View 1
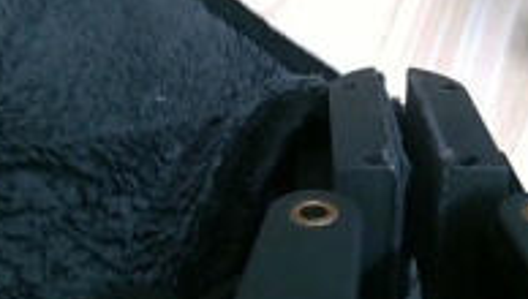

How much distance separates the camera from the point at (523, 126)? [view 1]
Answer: roughly 15.2 cm
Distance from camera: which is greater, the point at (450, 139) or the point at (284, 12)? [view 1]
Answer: the point at (284, 12)
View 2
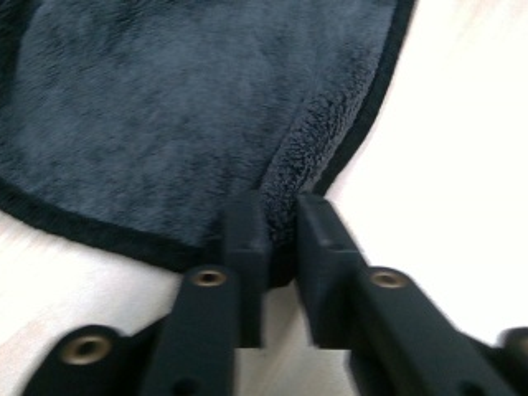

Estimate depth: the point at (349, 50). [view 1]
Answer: roughly 14.6 cm
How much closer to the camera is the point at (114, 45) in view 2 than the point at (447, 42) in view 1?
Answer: 3.2 cm
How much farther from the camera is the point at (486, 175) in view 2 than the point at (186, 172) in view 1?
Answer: 2.7 cm
